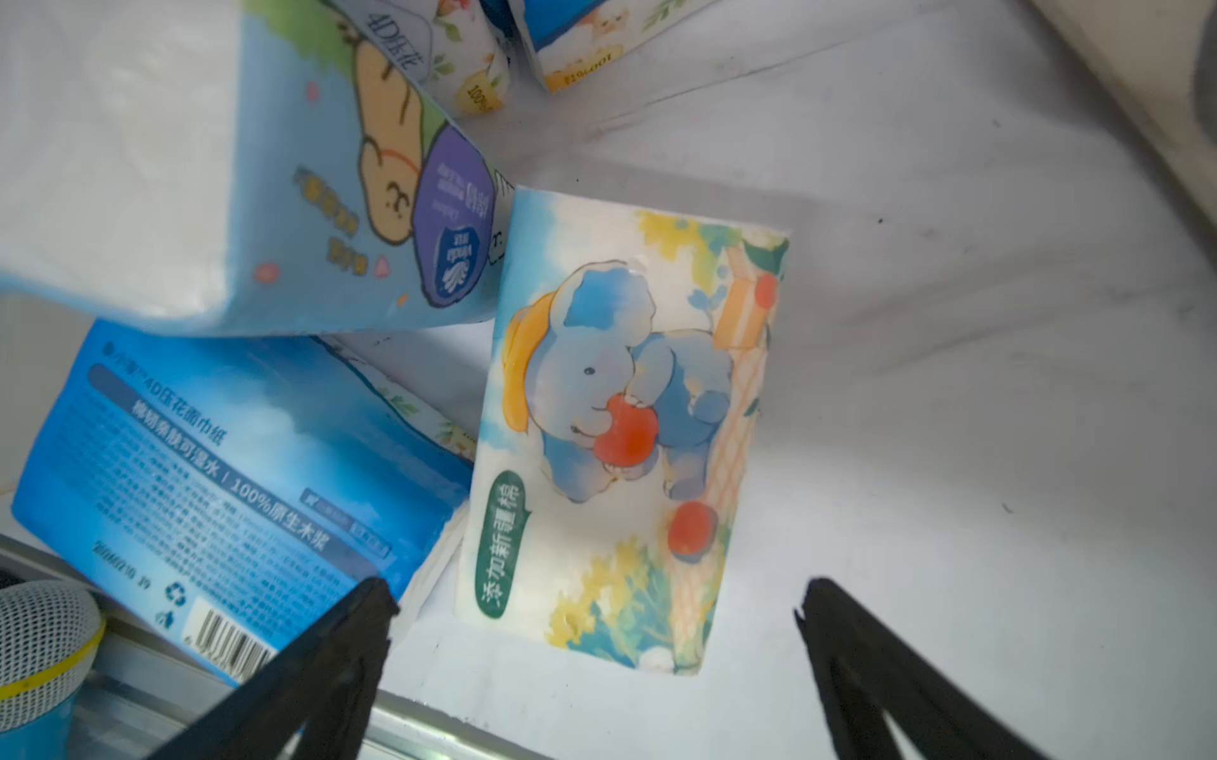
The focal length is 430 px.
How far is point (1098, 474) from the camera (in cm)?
17.5
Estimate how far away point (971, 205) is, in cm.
17.4
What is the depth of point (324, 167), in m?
0.072
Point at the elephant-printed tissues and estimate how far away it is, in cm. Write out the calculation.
Pixel: (625, 429)
Endpoints: (579, 650), (653, 212)
Size in the image = √((653 - 579)² + (650 - 212)²) = 444 px
Real size ≈ 13.1 cm
Distance = focal length · real size / size in the image = 430 · 13.1 / 444 = 12.7 cm
